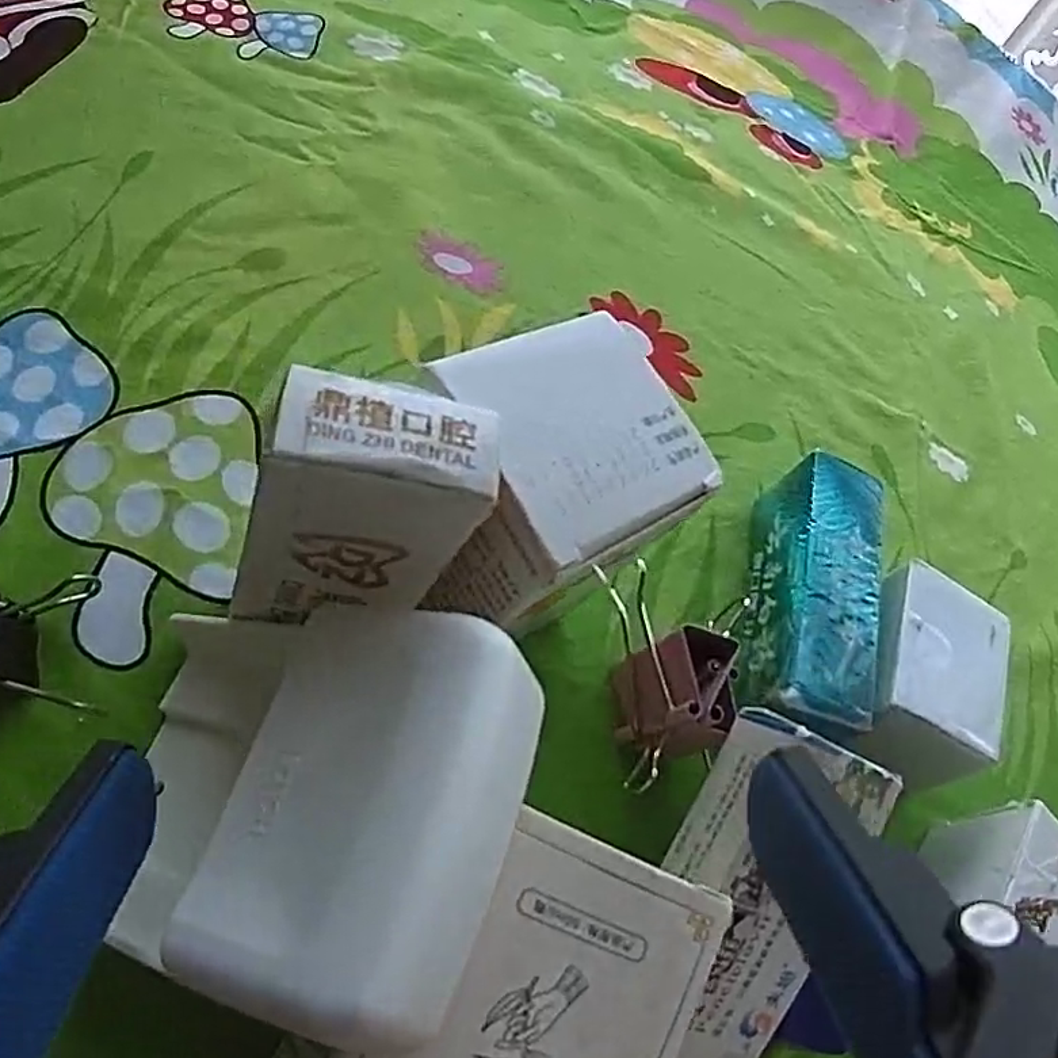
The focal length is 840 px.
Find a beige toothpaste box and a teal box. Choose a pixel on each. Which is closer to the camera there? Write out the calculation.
Beige toothpaste box: at (375, 478), depth ≈ 10.6 cm
Teal box: at (805, 631), depth ≈ 17.4 cm
Comparison: 10.6 < 17.4
Closer: beige toothpaste box
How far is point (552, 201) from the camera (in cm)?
26.0
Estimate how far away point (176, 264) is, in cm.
20.8
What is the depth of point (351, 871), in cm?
9.4
